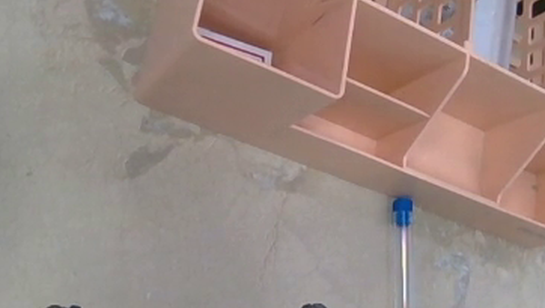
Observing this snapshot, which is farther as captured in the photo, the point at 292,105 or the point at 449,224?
the point at 449,224

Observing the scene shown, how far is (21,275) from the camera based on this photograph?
1.027 feet

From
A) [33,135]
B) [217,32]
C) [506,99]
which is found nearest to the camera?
[33,135]

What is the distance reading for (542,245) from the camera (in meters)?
0.491

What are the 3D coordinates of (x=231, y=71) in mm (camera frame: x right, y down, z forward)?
(-21, -40, 321)

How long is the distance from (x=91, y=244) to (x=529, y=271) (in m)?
0.332

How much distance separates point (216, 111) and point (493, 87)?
0.176 metres

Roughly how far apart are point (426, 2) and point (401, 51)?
2.62 inches

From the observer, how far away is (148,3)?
1.283 ft

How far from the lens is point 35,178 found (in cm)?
33.0

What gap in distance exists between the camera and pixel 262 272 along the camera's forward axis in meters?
0.382

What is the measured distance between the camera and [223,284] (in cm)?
36.7

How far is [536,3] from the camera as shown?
0.473m

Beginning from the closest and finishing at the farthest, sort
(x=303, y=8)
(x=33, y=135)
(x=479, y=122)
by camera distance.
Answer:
1. (x=33, y=135)
2. (x=303, y=8)
3. (x=479, y=122)

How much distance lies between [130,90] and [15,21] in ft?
0.234

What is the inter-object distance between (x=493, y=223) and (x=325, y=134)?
142 mm

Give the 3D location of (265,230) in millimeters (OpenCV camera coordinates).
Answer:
(-5, 47, 391)

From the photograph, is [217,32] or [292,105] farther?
[217,32]

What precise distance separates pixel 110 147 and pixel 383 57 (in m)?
0.171

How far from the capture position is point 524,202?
50.8 centimetres

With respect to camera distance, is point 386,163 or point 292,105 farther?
point 386,163

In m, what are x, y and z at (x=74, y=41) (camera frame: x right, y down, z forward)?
(-0.112, -0.063, 0.361)

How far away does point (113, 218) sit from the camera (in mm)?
345
